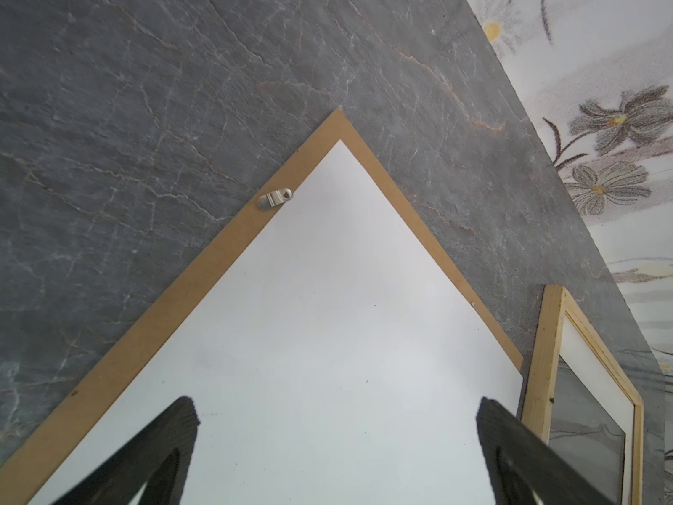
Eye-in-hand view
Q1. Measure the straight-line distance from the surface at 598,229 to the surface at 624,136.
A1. 16.7 centimeters

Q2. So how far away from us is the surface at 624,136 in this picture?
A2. 37.5 centimeters

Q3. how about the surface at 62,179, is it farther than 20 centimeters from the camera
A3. nope

